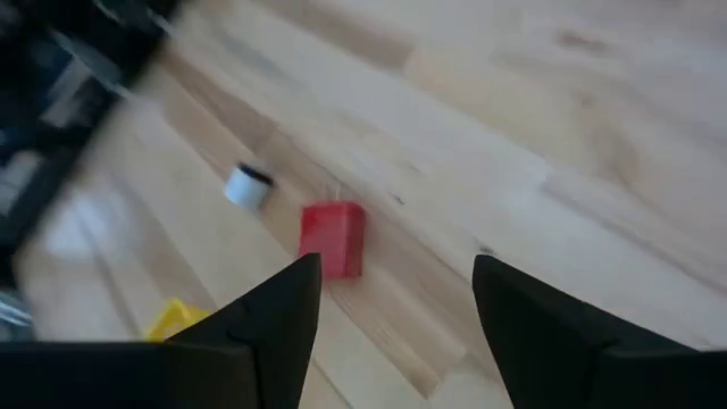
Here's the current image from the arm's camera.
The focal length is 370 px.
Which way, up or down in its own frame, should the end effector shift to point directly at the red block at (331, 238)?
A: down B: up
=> A
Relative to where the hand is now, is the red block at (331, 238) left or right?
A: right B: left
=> B
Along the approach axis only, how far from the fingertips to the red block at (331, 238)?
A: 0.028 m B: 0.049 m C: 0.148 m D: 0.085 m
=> C
